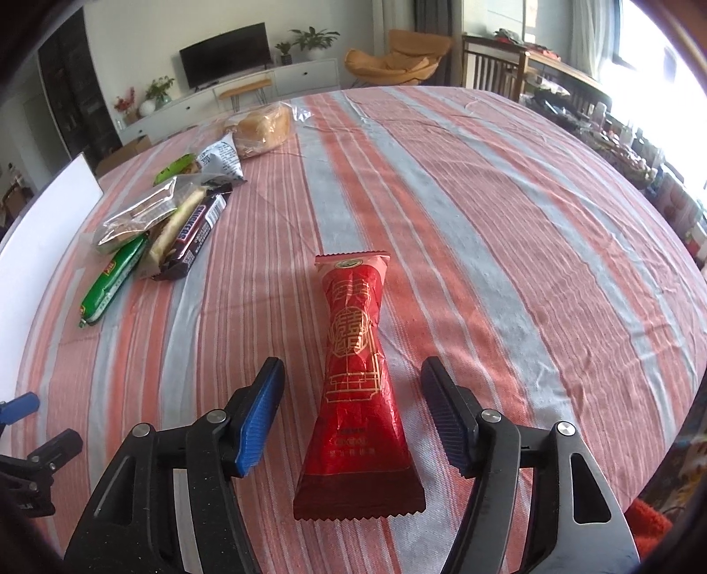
The point at (401, 255) appears at a camera distance of seventeen centimetres.
The distance from the camera to the point at (524, 209) exceeds that to the point at (491, 337) by six centimetres.
Of the point at (361, 92) and the point at (469, 328), the lower depth value goes to the point at (469, 328).
The real-world distance between the point at (359, 306) and the point at (284, 301) is approximately six centimetres.
As for the point at (284, 301) and the point at (359, 306), the farther away is the point at (284, 301).
